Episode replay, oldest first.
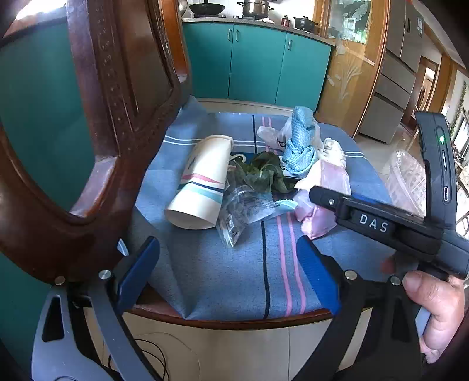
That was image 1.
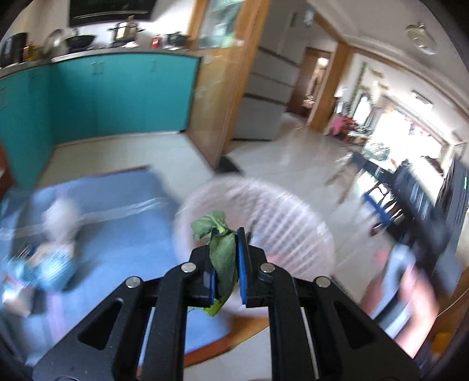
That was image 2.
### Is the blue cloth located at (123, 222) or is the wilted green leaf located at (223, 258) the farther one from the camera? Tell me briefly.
The blue cloth.

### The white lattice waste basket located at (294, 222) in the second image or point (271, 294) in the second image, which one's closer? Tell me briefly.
Point (271, 294) in the second image is nearer the lens.

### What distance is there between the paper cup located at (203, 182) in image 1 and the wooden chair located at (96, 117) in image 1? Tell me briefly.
That's roughly 0.108 meters.

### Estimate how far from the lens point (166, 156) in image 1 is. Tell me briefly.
It's roughly 0.277 meters from the lens.

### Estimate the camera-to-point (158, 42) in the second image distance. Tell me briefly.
Close to 1.242 meters.

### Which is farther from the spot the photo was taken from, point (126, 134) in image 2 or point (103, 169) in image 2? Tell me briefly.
I'd go with point (126, 134) in image 2.

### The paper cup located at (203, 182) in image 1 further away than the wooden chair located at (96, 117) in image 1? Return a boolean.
true

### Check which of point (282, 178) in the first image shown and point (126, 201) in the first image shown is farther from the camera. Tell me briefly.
Point (282, 178) in the first image shown is deeper.

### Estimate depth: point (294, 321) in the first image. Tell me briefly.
Maybe 0.132 meters.

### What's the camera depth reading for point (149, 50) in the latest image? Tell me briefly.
0.967 meters.

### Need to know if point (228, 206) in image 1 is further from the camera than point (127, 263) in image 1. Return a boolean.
true

